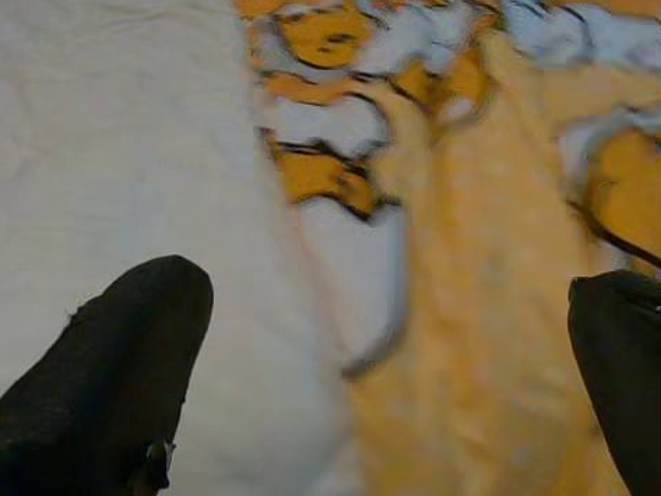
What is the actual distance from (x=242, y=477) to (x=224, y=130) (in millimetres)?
288

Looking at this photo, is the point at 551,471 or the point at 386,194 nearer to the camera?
the point at 551,471

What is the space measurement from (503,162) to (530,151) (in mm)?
21

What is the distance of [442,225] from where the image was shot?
0.344 m

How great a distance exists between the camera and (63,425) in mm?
59

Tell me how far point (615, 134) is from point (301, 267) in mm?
234

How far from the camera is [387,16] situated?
1.846 feet

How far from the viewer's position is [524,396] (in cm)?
30.1

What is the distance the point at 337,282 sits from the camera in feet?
1.131

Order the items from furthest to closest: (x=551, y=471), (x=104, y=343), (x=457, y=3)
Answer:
(x=457, y=3)
(x=551, y=471)
(x=104, y=343)

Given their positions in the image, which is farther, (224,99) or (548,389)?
(224,99)

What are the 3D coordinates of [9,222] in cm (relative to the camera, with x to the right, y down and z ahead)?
(-22.5, -1.8, 40.6)

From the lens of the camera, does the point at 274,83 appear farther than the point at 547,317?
Yes

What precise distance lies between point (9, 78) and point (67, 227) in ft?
0.930

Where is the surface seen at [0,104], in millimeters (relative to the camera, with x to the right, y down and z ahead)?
(-309, -135, 544)

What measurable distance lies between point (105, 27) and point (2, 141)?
0.812 feet

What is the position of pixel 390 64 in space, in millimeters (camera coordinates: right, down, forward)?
(50, -151, 471)

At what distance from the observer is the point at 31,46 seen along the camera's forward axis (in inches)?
25.49

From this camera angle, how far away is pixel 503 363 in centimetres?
30.6

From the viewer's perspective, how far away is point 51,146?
0.481 m

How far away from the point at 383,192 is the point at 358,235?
0.035m

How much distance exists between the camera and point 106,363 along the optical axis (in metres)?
0.067

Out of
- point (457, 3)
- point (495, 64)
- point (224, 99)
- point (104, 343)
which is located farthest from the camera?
point (457, 3)
